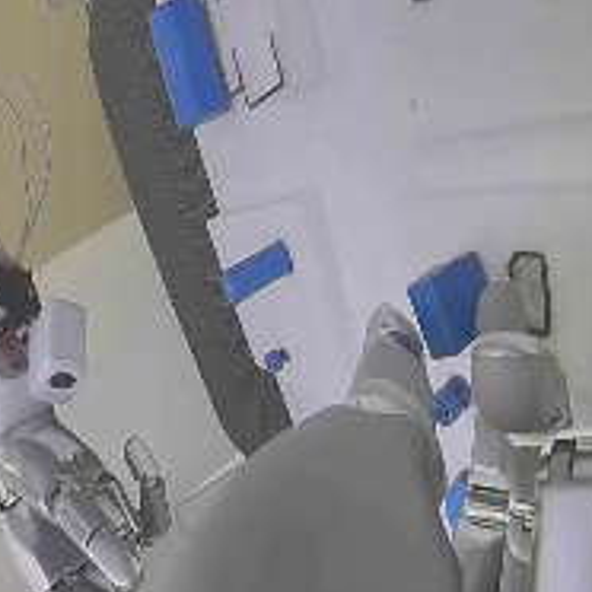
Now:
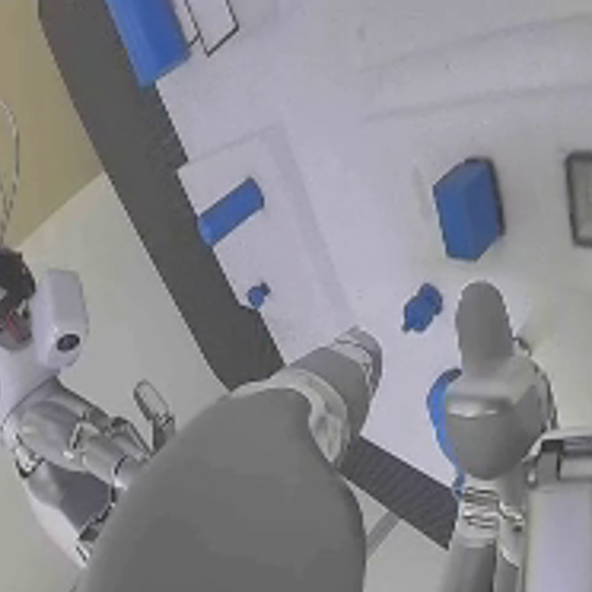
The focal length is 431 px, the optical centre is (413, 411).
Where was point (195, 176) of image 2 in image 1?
[225, 230]
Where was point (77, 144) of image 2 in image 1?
[112, 178]
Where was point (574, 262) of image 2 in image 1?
out of view
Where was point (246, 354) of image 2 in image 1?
[259, 420]
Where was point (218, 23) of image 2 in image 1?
[263, 76]
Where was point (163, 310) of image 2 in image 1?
[179, 357]
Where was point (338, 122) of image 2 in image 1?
[380, 196]
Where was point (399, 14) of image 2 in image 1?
[458, 88]
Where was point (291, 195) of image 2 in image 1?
[321, 264]
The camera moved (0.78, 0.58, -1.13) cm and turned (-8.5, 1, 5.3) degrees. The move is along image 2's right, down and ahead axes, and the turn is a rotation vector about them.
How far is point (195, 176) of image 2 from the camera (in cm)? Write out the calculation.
In image 1: (225, 230)
Lens distortion: too large to triangulate
Depth by eye: about 26.2 cm
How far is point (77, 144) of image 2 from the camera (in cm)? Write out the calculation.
In image 1: (112, 178)
Lens distortion: too large to triangulate
Depth by eye: about 100.5 cm
